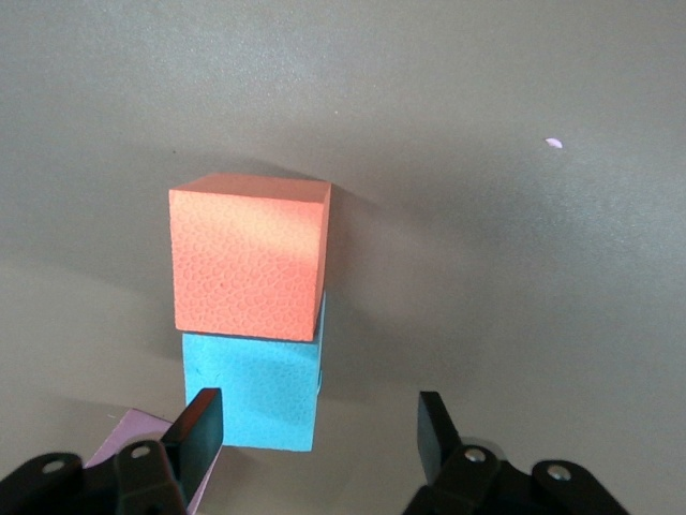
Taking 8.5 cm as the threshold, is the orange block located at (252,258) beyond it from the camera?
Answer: yes
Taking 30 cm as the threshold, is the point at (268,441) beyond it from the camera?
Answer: no
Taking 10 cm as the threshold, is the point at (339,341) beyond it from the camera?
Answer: yes
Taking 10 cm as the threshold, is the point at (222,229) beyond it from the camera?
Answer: yes
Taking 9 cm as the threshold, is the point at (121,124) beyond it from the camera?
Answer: yes
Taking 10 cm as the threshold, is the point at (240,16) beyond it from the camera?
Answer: yes
